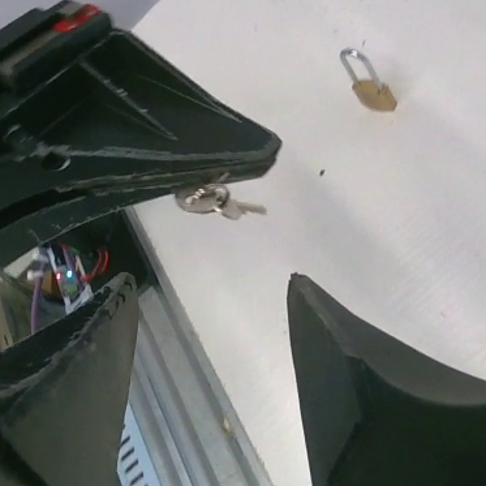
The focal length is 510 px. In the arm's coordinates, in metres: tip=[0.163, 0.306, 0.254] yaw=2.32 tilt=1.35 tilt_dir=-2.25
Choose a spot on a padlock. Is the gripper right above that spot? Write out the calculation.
Padlock: pixel (374, 94)
Going straight down, the gripper lands at: (414, 378)
Offset right in the image: about 0.008 m (measured in the arm's xy plane; from this camera angle, the point appears left of the landing spot)
Offset up in the image: about 0.211 m
Image right, in the arm's axes = (cos(yaw), sin(yaw)) = (cos(2.32), sin(2.32)) = (-0.681, 0.732)
Image up, in the arm's axes = (-sin(yaw), cos(yaw)) = (-0.732, -0.681)
Move = offset right * image right + offset up * image up = 0.008 * (-0.681, 0.732) + 0.211 * (-0.732, -0.681) = (-0.160, -0.138) m
New position = tip + move = (0.163, 0.306) + (-0.160, -0.138) = (0.003, 0.168) m
Length of the move = sqrt((-0.160)^2 + (-0.138)^2) = 0.211 m
Lined up (within 0.02 m)? 0.211 >= 0.02, so no
